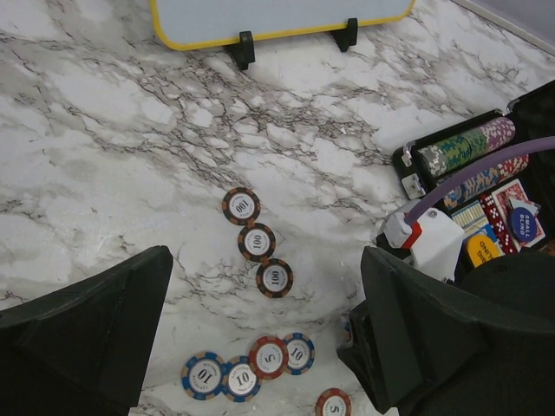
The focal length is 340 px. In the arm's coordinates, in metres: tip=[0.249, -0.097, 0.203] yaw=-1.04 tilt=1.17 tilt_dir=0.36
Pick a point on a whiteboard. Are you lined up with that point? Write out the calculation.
Whiteboard: at (187, 25)
Where the gripper would land if it went straight down: (198, 280)
Gap right in the picture ≈ -0.033 m
Gap up in the picture ≈ 0.241 m
Picture right, in the arm's axes = (cos(yaw), sin(yaw)) = (cos(-1.04), sin(-1.04)) = (0.506, -0.862)
Picture up, in the arm's axes = (-sin(yaw), cos(yaw)) = (0.862, 0.506)
Move = gap right × picture right + gap up × picture up = -0.033 × (0.506, -0.862) + 0.241 × (0.862, 0.506) = (0.191, 0.150) m
Goal = tip + move = (0.249, -0.097) + (0.191, 0.150) = (0.440, 0.053) m
Distance to move = √(0.191² + 0.150²) = 0.243 m
Lined up (within 0.02 m)? 0.243 ≥ 0.02, so no
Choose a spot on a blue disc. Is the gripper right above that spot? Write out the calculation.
Blue disc: at (203, 373)
Where the gripper would land if it went straight down: (198, 280)
Gap right in the picture ≈ 0.009 m
Gap up in the picture ≈ -0.082 m
Picture right, in the arm's axes = (cos(yaw), sin(yaw)) = (cos(-1.04), sin(-1.04)) = (0.506, -0.862)
Picture up, in the arm's axes = (-sin(yaw), cos(yaw)) = (0.862, 0.506)
Move = gap right × picture right + gap up × picture up = 0.009 × (0.506, -0.862) + (-0.082) × (0.862, 0.506) = (-0.066, -0.049) m
Goal = tip + move = (0.249, -0.097) + (-0.066, -0.049) = (0.183, -0.146) m
Distance to move = √((-0.066)² + (-0.049)²) = 0.082 m
Lined up (within 0.02 m)? 0.082 ≥ 0.02, so no
